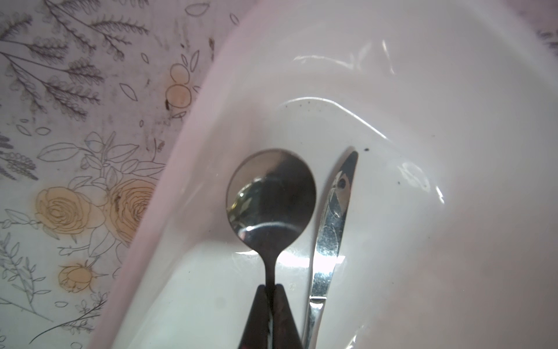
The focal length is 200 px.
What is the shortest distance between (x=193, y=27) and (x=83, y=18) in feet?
0.16

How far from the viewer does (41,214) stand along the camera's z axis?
108mm

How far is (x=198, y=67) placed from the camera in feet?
0.33

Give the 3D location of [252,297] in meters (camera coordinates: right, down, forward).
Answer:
(-0.012, 0.071, 0.129)

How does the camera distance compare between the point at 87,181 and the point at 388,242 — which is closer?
the point at 87,181

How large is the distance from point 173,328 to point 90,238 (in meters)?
0.07

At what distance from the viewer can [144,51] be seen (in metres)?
0.10

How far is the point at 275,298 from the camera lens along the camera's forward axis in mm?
81

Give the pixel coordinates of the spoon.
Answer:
(271, 197)

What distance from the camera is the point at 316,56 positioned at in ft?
0.33

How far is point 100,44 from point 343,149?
134mm

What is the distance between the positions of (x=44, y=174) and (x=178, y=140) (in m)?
0.07

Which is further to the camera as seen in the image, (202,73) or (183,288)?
(183,288)

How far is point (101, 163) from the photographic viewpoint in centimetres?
10.5

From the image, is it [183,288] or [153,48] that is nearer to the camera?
[153,48]

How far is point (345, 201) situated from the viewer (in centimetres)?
12.1

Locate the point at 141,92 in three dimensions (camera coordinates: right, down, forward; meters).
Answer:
(-0.066, -0.044, 0.100)

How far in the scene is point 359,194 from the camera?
12.1cm

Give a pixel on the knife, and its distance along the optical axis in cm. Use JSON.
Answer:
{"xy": [332, 226], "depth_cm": 12.3}
